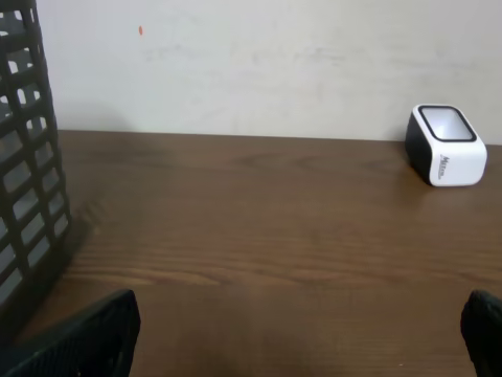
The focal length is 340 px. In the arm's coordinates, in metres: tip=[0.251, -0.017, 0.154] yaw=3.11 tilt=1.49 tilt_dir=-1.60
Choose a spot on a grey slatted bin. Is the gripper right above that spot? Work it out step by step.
Grey slatted bin: pixel (17, 216)
Spot straight below the gripper: below the picture
Error right in the picture: about -0.187 m
Error up in the picture: about 0.120 m
Picture right, in the arm's axes = (cos(yaw), sin(yaw)) = (cos(3.11), sin(3.11)) = (-1.000, 0.032)
Picture up, in the arm's axes = (-sin(yaw), cos(yaw)) = (-0.032, -1.000)
Move = error right * picture right + error up * picture up = -0.187 * (-1.000, 0.032) + 0.120 * (-0.032, -1.000) = (0.183, -0.126) m
Target = tip + move = (0.251, -0.017) + (0.183, -0.126) = (0.434, -0.143) m
Distance to move = sqrt(0.183^2 + (-0.126)^2) = 0.222 m
Lined up (within 0.02 m)? 0.222 >= 0.02, so no
